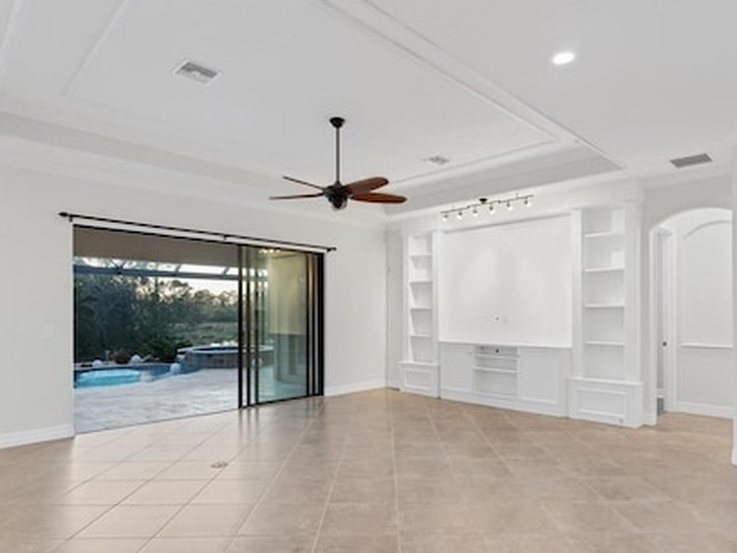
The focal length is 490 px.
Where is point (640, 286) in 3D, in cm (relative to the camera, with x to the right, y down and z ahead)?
(326, 13, 567)

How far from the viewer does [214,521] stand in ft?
10.3

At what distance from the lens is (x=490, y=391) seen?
701 centimetres

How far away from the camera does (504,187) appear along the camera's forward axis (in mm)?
6341

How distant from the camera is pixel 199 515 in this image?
3.24 metres

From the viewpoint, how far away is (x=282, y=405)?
6.99 m

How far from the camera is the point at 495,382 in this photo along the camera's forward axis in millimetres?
7006

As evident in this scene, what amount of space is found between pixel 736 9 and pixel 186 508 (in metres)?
4.45

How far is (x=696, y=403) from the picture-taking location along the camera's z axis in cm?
615

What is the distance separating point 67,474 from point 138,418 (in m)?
2.36

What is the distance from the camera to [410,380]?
8.03 meters

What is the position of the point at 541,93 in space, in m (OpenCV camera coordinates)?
(1.27, -1.33, 3.59)

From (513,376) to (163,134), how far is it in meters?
5.28

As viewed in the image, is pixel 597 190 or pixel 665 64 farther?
pixel 597 190

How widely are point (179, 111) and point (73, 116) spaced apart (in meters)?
1.02

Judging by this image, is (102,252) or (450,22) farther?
(102,252)

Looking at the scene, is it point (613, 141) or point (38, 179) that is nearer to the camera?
point (613, 141)

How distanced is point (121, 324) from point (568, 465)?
396 inches

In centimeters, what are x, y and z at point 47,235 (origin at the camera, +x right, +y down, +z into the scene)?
(-330, -40, 533)

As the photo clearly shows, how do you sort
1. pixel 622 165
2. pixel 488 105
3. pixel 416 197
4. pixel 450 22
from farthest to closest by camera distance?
pixel 416 197, pixel 622 165, pixel 488 105, pixel 450 22

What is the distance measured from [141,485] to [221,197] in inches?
149

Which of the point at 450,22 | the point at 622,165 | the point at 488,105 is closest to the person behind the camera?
the point at 450,22

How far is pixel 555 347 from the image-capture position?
6230 millimetres
